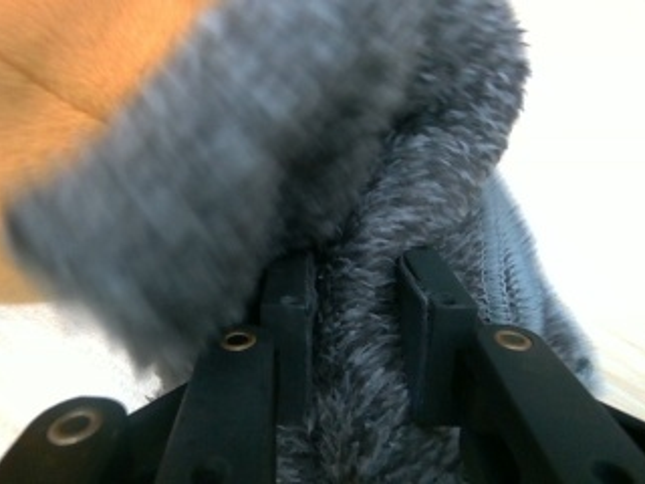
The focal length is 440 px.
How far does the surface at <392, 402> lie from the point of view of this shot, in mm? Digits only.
83
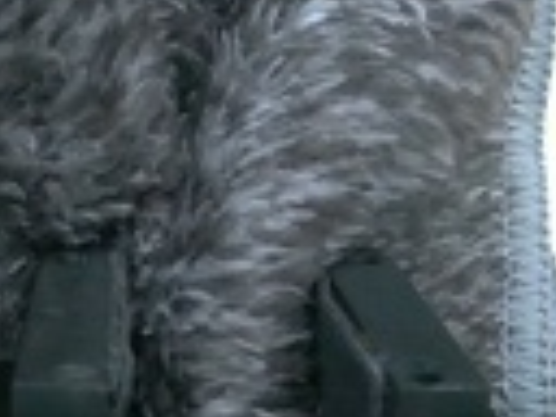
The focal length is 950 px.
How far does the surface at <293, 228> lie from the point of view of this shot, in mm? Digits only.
95
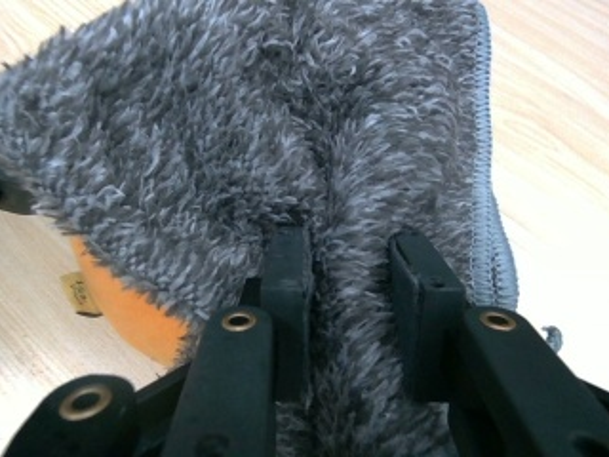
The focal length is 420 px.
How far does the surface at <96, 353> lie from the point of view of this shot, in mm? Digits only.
194
